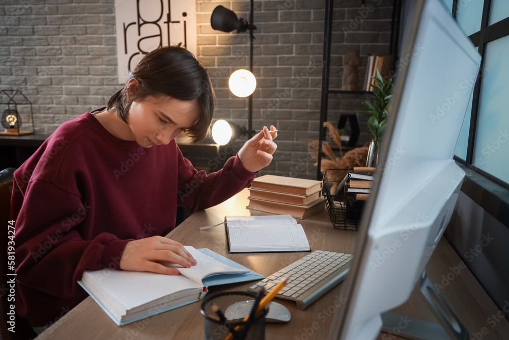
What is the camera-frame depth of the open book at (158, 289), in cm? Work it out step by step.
Opposite edges: (79, 283), (262, 275)
Actual size across the view ~ 34.5 cm
Apparent size = sqrt((262 - 79)**2 + (283 - 275)**2) = 183 px
Focal length ~ 370 px
Depth = focal length * actual size / apparent size = 370 * 34.5 / 183 = 69.8 cm
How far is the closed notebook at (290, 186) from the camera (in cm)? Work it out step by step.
Opposite edges: (253, 181), (320, 189)
Actual size across the view ~ 23.3 cm
Apparent size = sqrt((320 - 253)**2 + (189 - 181)**2) = 67 px
Depth = focal length * actual size / apparent size = 370 * 23.3 / 67 = 128.7 cm
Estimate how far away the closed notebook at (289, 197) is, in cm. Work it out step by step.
Opposite edges: (249, 196), (318, 197)
Actual size across the view ~ 23.5 cm
Apparent size = sqrt((318 - 249)**2 + (197 - 196)**2) = 69 px
Depth = focal length * actual size / apparent size = 370 * 23.5 / 69 = 126.0 cm
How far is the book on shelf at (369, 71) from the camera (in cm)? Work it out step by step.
Opposite edges: (370, 55), (366, 91)
Actual size across the view ~ 21.1 cm
Apparent size = sqrt((370 - 366)**2 + (91 - 55)**2) = 36 px
Depth = focal length * actual size / apparent size = 370 * 21.1 / 36 = 216.9 cm
